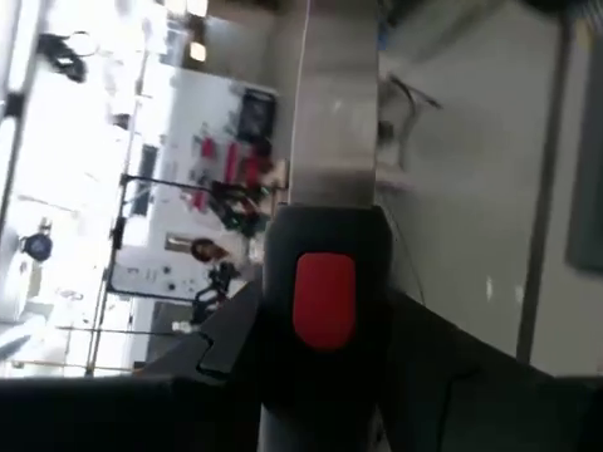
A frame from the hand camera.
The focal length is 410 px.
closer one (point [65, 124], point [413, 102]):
point [413, 102]
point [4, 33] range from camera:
3.31m
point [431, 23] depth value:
2.75m
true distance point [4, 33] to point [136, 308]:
2.81m
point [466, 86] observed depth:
2.29m
